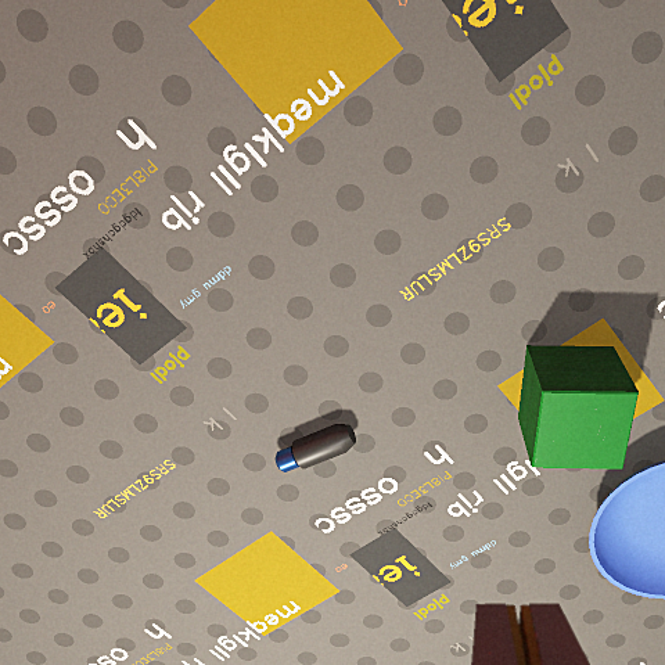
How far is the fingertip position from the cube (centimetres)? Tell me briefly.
Straight-line range from the fingertips to the cube: 28.7 cm.
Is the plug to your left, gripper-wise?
Yes
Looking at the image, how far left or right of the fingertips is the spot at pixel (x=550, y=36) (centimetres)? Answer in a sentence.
With respect to the gripper tips, the lateral displacement of the spot at pixel (x=550, y=36) is 5.6 cm to the right.
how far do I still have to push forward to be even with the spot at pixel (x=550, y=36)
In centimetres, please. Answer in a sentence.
The along-axis distance from the fingertips to the spot at pixel (x=550, y=36) works out to 29.6 cm.
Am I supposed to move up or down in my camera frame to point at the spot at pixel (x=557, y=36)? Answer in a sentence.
Going by the hand-eye camera, the hand must shift toward the spot at pixel (x=557, y=36) up.
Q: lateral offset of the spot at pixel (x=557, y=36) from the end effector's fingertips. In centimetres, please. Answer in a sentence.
The TCP must translate sideways to align with the spot at pixel (x=557, y=36), by 5.9 cm to the right.
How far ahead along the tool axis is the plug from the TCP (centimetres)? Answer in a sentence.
The forward offset of the plug from the gripper's fingertips along the gripper's axis is 27.5 cm.
